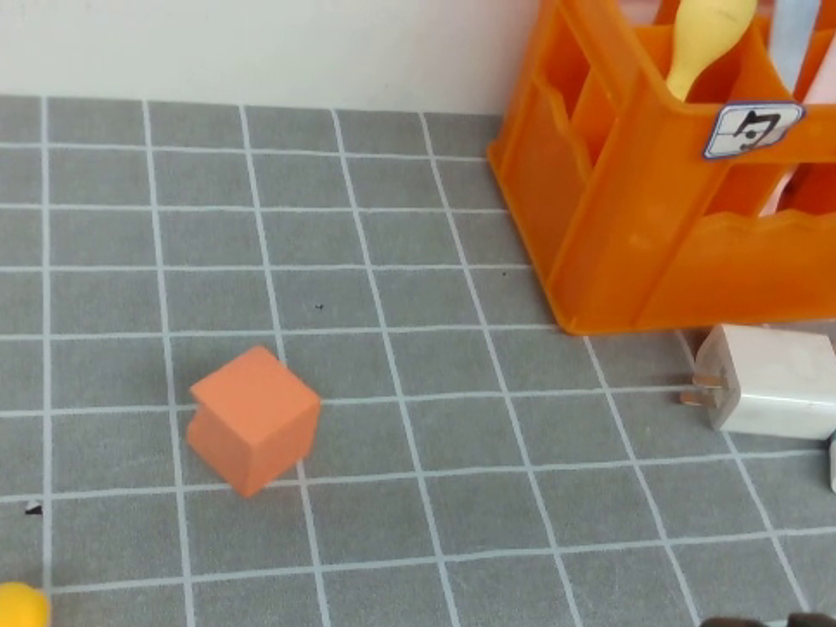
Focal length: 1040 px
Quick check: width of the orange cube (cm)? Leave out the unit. 4.9
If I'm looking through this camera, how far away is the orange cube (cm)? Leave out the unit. 38.6
